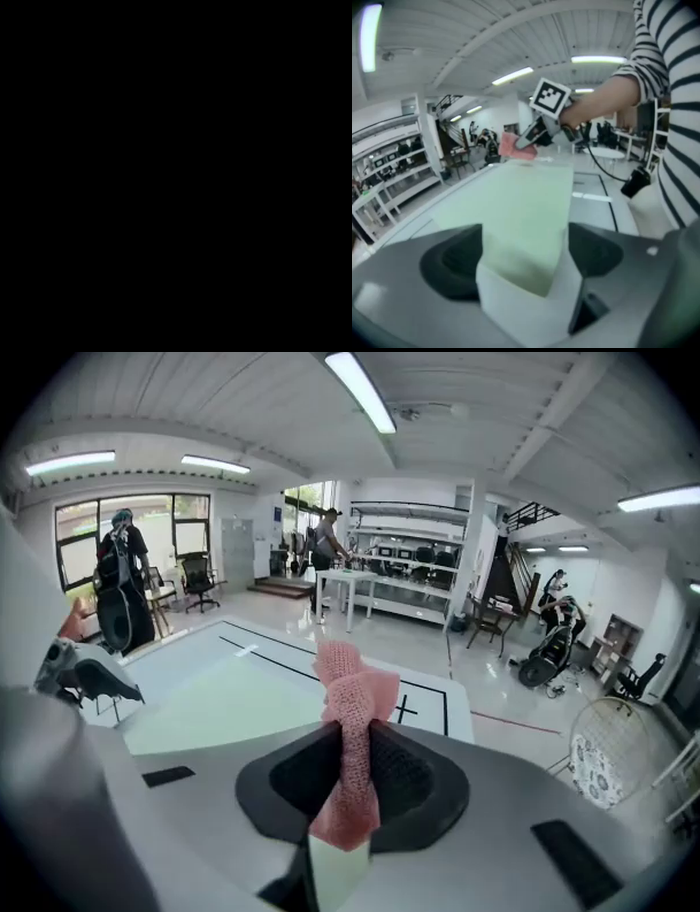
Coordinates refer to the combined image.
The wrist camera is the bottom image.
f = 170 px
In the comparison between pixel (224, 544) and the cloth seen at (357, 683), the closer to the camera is the cloth seen at (357, 683).
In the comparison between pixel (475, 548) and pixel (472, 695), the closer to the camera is pixel (472, 695).
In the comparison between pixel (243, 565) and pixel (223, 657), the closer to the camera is pixel (223, 657).
